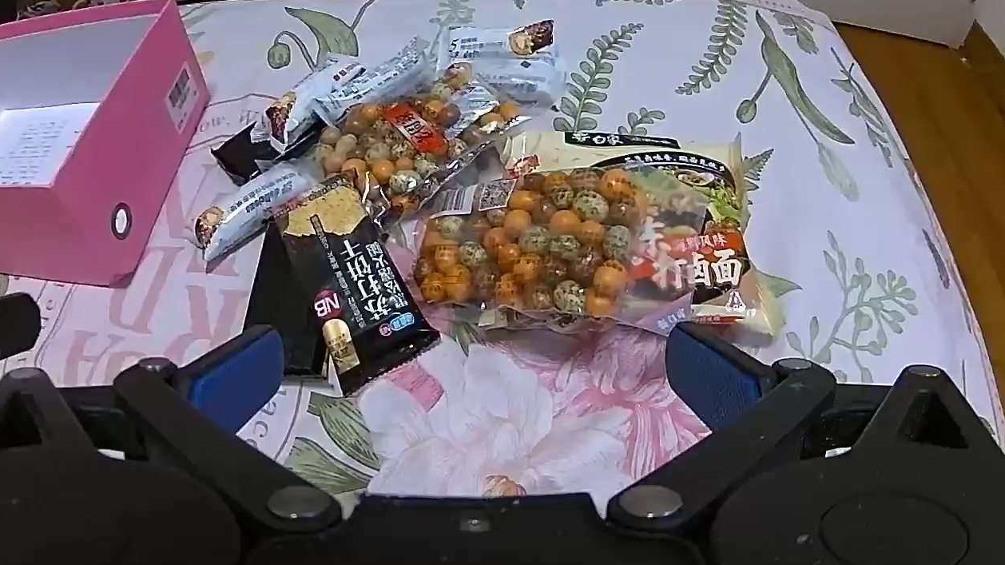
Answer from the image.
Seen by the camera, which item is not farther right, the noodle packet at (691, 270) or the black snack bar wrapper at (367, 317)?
The black snack bar wrapper

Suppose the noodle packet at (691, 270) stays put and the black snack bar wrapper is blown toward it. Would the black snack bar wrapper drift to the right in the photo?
Yes

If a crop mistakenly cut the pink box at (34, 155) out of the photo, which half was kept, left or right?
Right

